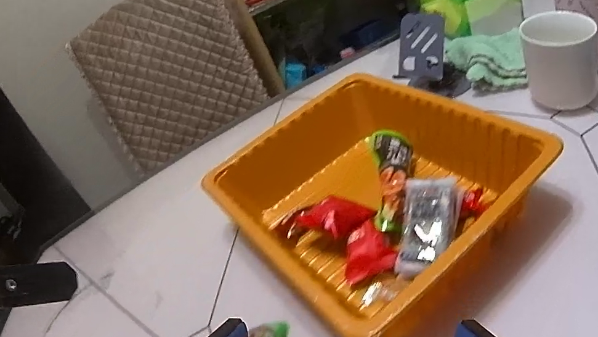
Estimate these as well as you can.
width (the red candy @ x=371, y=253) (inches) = 1.7
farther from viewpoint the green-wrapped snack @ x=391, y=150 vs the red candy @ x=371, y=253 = green-wrapped snack
